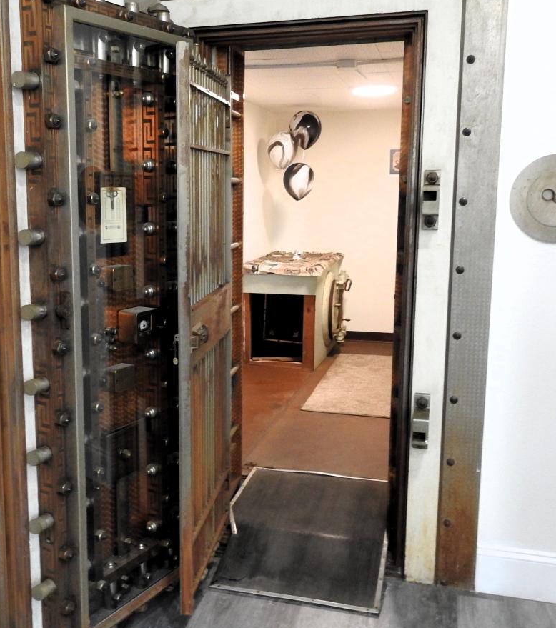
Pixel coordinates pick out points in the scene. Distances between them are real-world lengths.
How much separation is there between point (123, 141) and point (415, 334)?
1200 mm

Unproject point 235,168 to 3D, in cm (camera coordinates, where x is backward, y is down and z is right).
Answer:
(-308, -67, -19)

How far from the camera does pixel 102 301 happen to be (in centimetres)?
202

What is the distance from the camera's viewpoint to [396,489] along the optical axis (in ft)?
8.68

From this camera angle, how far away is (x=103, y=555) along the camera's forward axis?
7.03ft

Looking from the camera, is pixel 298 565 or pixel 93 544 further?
pixel 298 565

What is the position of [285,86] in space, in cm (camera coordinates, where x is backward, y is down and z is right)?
(-562, -190, 6)

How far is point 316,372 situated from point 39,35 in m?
4.18

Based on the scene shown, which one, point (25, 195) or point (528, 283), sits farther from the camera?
point (528, 283)

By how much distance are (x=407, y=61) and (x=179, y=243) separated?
3.58 ft

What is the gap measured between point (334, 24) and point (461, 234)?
862 millimetres

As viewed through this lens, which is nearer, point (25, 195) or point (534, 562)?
point (25, 195)

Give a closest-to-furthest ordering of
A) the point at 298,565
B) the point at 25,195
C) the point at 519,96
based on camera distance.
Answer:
the point at 25,195, the point at 519,96, the point at 298,565

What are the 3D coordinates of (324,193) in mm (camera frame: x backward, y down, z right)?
(-7114, -1273, 484)

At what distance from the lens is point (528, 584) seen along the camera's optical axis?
2479 millimetres

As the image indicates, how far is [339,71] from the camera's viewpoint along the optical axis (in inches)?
194

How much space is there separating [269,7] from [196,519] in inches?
70.9

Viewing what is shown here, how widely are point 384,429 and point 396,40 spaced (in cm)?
242

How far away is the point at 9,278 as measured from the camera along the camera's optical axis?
1.87 m

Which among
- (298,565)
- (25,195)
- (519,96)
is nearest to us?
(25,195)

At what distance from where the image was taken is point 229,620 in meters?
2.34

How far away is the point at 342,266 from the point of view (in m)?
7.09

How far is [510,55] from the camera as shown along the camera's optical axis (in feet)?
7.30
